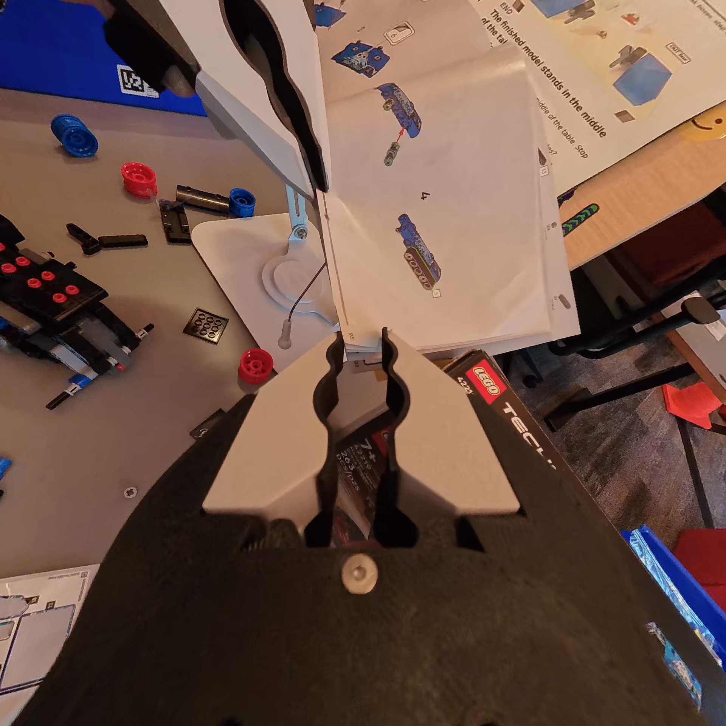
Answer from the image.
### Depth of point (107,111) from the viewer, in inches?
~14.7 in

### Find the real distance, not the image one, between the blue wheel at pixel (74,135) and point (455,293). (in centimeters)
~43.3 cm

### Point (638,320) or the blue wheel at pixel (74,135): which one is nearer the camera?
The blue wheel at pixel (74,135)

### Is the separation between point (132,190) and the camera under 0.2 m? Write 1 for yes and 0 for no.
0

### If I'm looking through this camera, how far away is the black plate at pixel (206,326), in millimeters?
~309 mm

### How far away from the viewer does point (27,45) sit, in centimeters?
~30.5 cm

